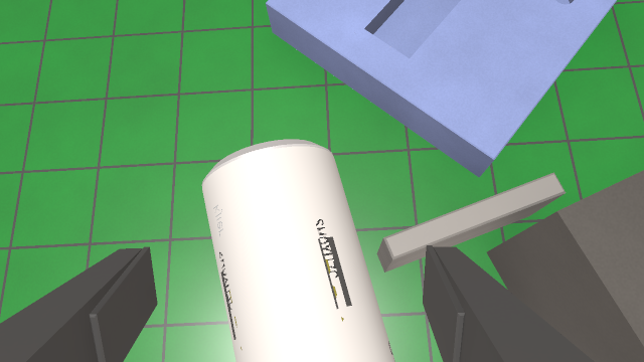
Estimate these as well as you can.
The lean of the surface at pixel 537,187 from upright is 89 degrees.
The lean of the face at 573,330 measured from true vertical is 0 degrees.
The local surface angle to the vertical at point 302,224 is 72 degrees.
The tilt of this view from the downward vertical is 18 degrees.
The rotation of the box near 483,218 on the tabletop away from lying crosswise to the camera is 21 degrees.
